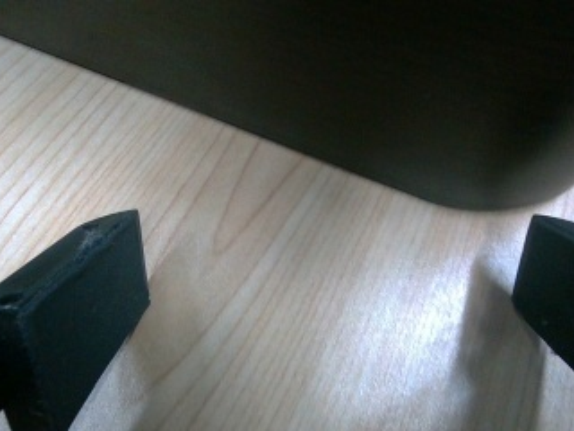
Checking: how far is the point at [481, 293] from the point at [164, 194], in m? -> Approx. 0.087 m.
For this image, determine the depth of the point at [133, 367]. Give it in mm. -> Approx. 89 mm.
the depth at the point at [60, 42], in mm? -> Approx. 120 mm.
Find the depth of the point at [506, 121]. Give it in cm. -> Approx. 7.4 cm.
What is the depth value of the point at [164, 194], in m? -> Approx. 0.108 m.
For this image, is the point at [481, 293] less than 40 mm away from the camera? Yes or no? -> No.
